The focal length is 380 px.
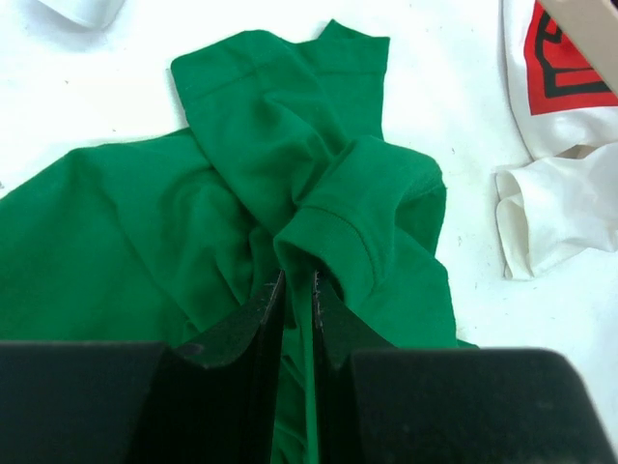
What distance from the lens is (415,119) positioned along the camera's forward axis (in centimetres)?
25.9

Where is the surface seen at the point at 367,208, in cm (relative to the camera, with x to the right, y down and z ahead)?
(2.0, -1.0, 14.7)

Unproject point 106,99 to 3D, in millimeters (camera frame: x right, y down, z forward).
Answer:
(-101, -66, 181)

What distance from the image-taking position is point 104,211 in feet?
0.535

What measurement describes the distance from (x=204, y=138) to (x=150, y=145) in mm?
25

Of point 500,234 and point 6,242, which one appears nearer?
point 6,242

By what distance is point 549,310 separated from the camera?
0.322m

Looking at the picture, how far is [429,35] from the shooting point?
0.863ft

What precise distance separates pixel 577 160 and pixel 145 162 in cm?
30.5

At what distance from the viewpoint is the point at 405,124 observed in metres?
0.255

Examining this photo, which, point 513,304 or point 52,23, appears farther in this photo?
point 513,304

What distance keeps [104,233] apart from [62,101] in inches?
2.64

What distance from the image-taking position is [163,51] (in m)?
0.192

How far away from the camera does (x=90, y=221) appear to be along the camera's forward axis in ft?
0.534

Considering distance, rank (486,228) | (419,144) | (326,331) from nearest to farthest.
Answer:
(326,331), (419,144), (486,228)

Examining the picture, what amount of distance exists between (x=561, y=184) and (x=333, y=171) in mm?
220

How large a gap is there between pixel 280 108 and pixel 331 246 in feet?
0.280

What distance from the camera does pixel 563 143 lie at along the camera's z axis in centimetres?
28.5

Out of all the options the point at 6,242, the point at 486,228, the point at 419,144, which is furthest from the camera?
the point at 486,228

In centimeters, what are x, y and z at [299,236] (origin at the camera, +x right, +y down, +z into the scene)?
(-0.6, 0.1, 14.3)

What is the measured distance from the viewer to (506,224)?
28.8cm

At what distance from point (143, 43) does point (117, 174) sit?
76mm

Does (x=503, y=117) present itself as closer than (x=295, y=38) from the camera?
No
